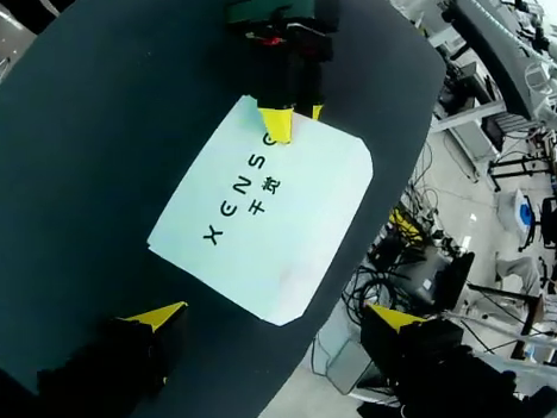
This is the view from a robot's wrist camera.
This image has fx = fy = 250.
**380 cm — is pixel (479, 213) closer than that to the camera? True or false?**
True

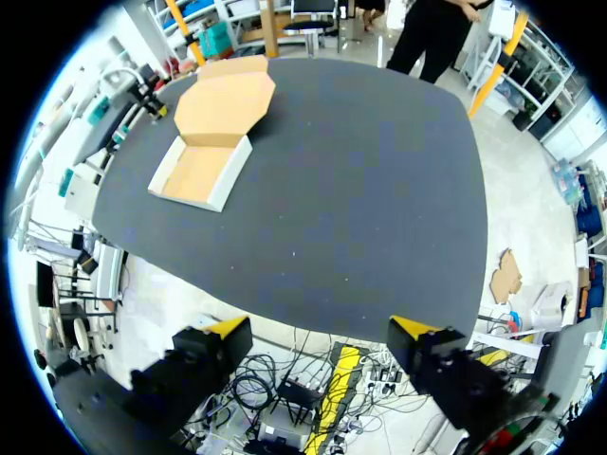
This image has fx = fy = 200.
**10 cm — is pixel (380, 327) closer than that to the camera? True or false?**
False

